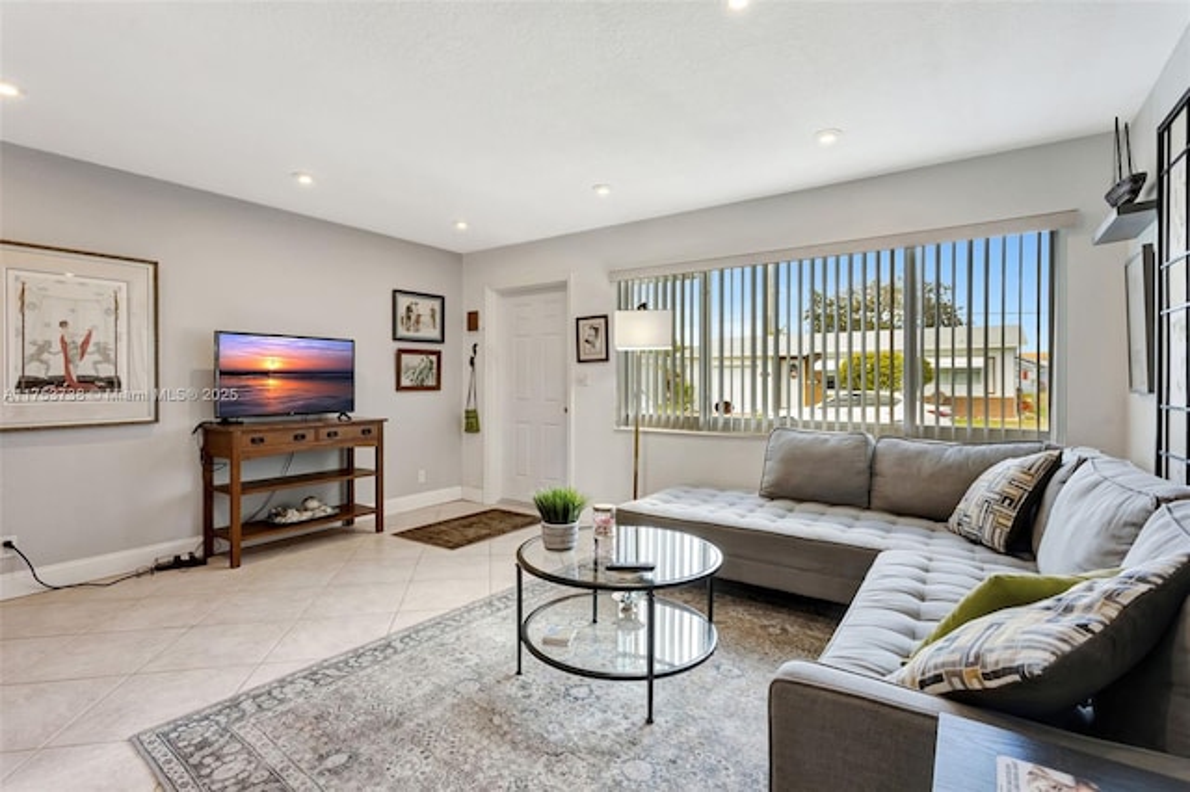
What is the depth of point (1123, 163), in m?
2.143
